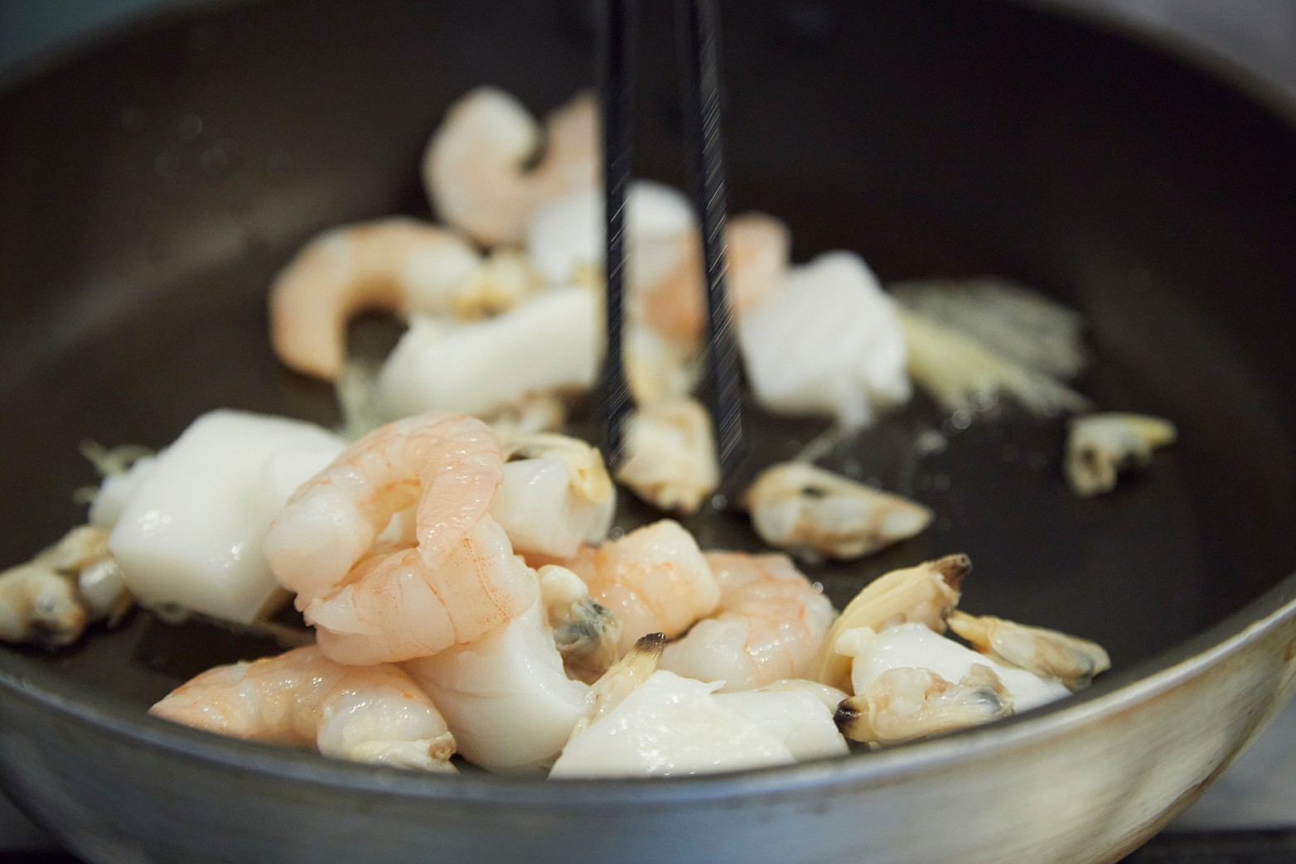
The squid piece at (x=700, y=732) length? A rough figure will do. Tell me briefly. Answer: 4 centimeters.
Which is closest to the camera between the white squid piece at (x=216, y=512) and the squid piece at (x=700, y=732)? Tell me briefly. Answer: Going with the squid piece.
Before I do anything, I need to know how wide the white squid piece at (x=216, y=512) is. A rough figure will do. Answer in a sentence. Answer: I'd put it at 3 centimeters.
